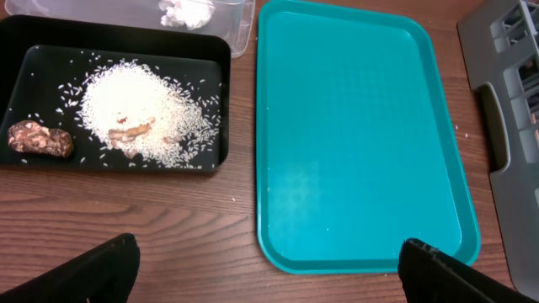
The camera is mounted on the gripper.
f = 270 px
Query: how much do we shift the wrist sideways to center the fingers on the teal tray at (362,186)
A: 12.6 cm right B: 12.6 cm left
Result: A: 12.6 cm right
Query: how much do we shift the wrist sideways to center the fingers on the black tray at (45,42)
A: 29.1 cm left B: 29.1 cm right
Result: A: 29.1 cm left
Query: Find the depth of the teal tray at (362,186).
A: 37.4 cm B: 20.9 cm
Result: A: 37.4 cm
